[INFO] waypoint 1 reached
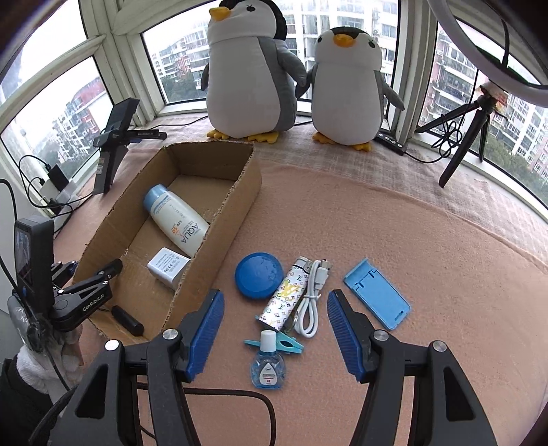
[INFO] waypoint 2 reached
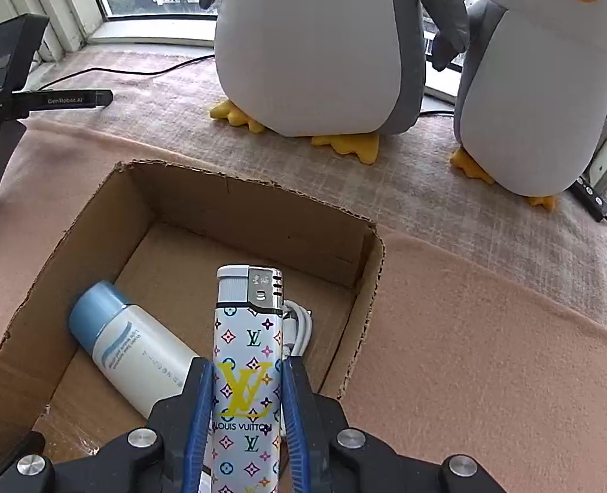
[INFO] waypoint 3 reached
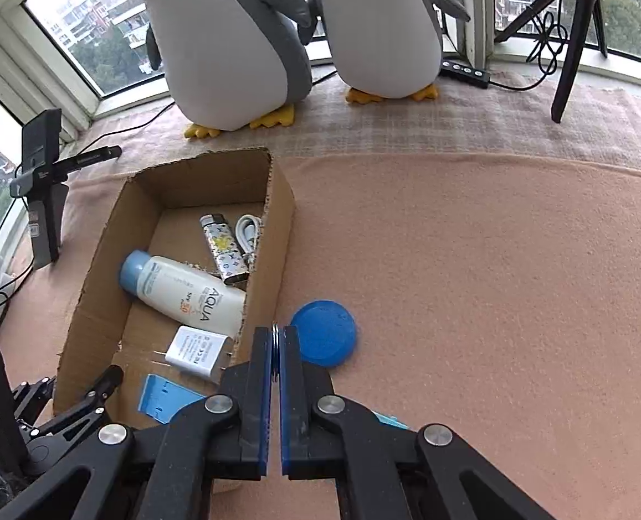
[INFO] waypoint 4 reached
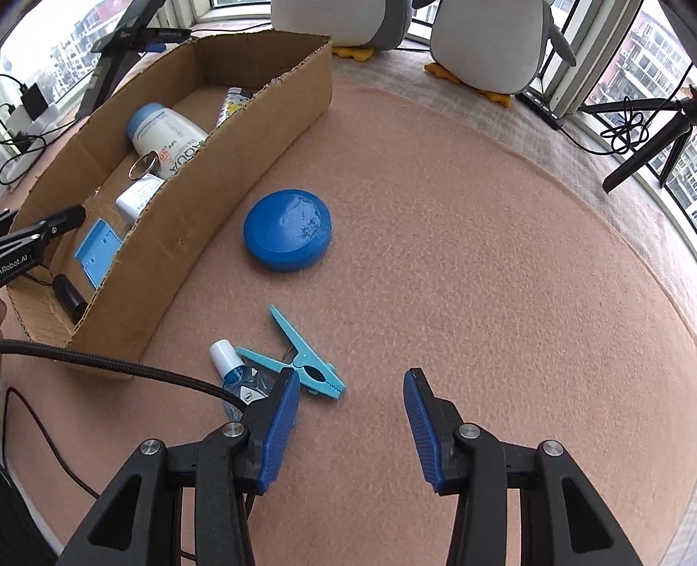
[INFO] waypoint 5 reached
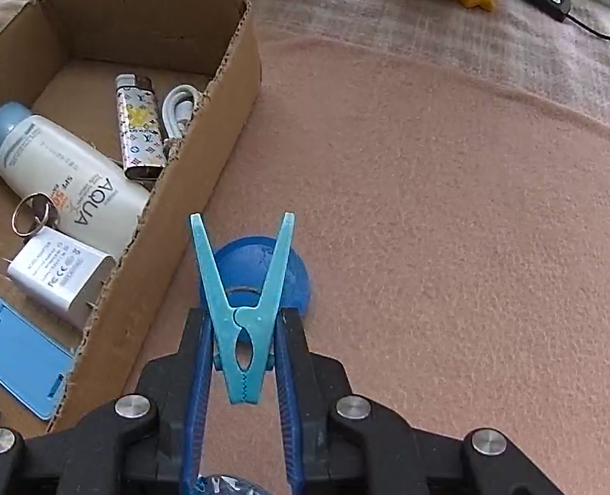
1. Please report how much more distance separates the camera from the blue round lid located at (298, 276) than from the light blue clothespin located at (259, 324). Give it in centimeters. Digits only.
8.4
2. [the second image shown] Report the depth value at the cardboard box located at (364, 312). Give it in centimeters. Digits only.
16.3
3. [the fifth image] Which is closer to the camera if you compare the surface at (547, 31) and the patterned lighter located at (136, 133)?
patterned lighter located at (136, 133)
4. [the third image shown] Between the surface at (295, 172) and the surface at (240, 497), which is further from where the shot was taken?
surface at (295, 172)
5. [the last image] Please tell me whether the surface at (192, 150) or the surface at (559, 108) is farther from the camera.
surface at (559, 108)
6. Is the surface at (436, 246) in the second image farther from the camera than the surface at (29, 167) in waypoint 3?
No
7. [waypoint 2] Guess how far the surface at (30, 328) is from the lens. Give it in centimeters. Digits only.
16.5
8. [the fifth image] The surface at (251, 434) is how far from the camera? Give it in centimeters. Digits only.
18.2
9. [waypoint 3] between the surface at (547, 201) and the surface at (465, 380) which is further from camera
surface at (547, 201)
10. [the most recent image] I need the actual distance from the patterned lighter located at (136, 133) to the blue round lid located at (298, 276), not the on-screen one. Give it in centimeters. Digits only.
11.2
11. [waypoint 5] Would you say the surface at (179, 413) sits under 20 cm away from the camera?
Yes
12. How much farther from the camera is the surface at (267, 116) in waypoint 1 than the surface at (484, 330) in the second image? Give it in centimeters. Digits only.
10.0
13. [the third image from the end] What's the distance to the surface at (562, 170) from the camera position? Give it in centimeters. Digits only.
25.9
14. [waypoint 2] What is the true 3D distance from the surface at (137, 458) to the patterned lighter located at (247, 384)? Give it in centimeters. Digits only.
5.1
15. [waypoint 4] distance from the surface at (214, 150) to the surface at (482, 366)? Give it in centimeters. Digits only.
17.7
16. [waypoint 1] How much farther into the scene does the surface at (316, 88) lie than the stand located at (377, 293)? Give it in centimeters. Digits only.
7.5
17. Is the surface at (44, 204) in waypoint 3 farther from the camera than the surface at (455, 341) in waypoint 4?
Yes
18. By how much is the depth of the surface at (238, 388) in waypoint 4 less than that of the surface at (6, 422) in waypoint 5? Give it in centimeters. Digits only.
5.1
